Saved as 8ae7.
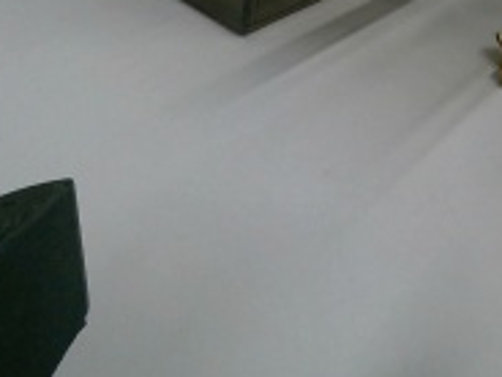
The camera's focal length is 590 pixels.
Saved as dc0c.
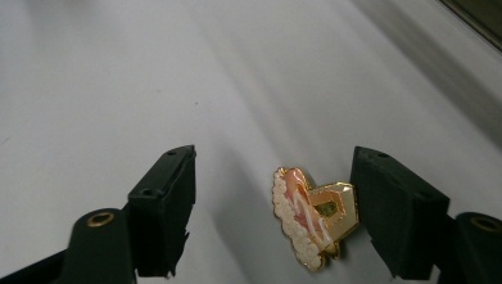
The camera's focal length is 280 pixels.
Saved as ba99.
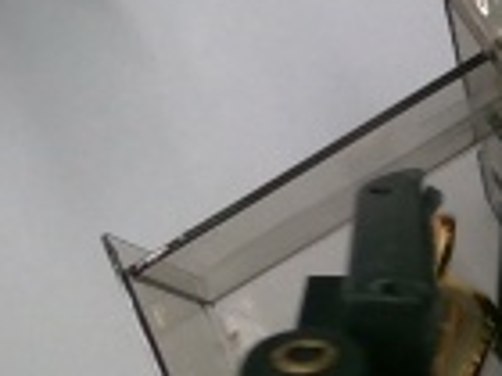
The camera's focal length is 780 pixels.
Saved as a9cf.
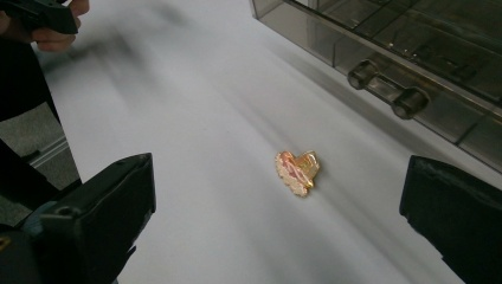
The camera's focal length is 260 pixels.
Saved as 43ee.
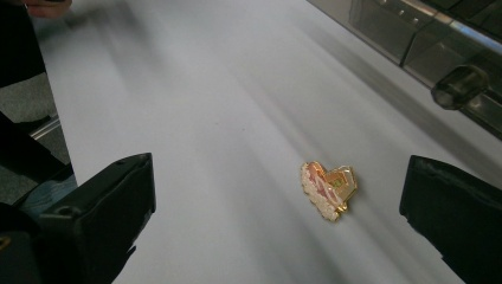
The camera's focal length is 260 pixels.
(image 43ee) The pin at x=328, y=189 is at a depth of 6.0 inches.
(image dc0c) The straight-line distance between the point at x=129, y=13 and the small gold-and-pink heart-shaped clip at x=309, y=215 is 5.9 inches.
